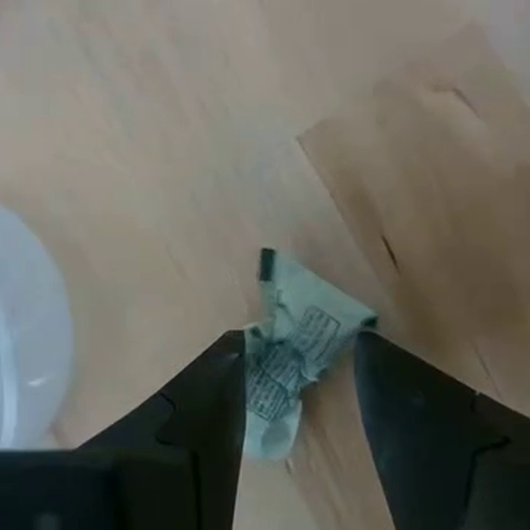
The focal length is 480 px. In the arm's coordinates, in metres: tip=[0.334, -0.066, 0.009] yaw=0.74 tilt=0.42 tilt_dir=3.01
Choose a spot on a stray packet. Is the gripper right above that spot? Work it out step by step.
Stray packet: pixel (315, 318)
Spot straight below the gripper: (302, 352)
Offset right in the image ~ 0.003 m
Offset up in the image ~ 0.008 m
Image right, in the arm's axes = (cos(yaw), sin(yaw)) = (cos(0.74), sin(0.74)) = (0.738, 0.674)
Image up, in the arm's axes = (-sin(yaw), cos(yaw)) = (-0.674, 0.738)
Move = offset right * image right + offset up * image up = 0.003 * (0.738, 0.674) + 0.008 * (-0.674, 0.738) = (-0.003, 0.008) m
New position = tip + move = (0.334, -0.066) + (-0.003, 0.008) = (0.331, -0.058) m
Length of the move = sqrt((-0.003)**2 + 0.008**2) = 0.009 m
Lined up (within 0.02 m)? 0.009 < 0.02, so yes
